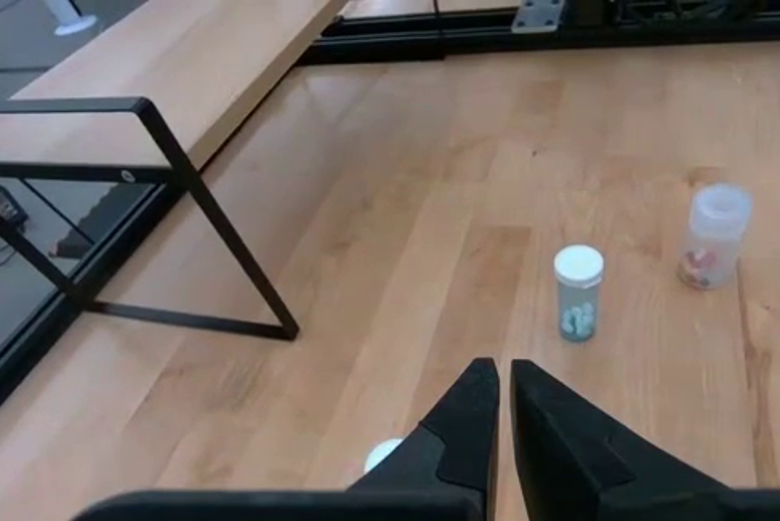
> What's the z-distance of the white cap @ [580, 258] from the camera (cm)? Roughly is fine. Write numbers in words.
twenty-eight centimetres
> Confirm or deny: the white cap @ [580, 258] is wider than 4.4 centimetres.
no
